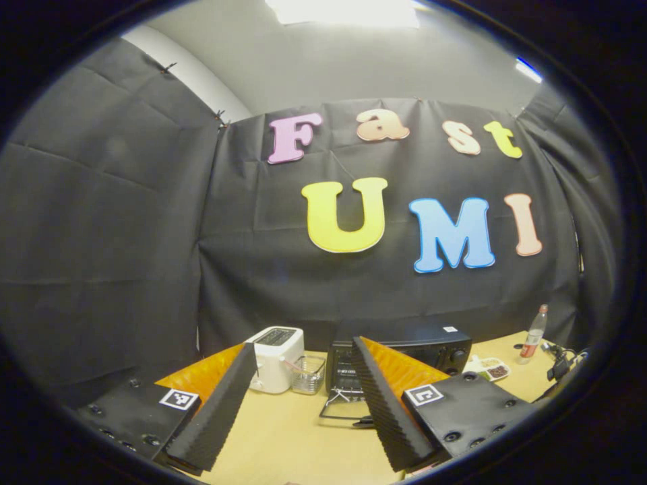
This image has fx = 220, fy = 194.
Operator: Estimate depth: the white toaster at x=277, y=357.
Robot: 44.5 centimetres
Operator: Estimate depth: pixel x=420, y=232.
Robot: 78.0 centimetres
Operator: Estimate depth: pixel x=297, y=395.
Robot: 45.3 centimetres
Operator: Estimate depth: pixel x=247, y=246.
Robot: 87.2 centimetres
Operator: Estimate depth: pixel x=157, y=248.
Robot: 64.5 centimetres
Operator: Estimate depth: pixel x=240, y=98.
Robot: 200.6 centimetres
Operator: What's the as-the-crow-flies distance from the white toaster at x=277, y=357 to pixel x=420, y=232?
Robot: 69.0 centimetres
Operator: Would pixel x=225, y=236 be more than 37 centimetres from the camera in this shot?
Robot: yes
